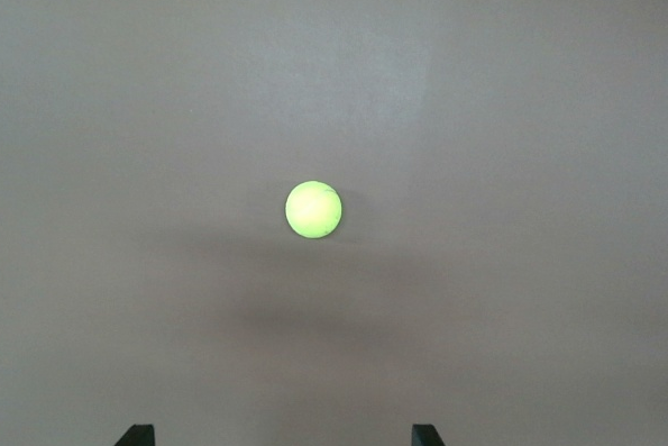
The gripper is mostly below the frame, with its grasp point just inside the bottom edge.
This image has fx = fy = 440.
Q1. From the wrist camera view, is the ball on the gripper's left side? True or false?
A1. False

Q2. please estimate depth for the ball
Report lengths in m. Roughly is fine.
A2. 0.50 m

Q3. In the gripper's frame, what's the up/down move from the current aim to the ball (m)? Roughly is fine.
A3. Up by 0.10 m

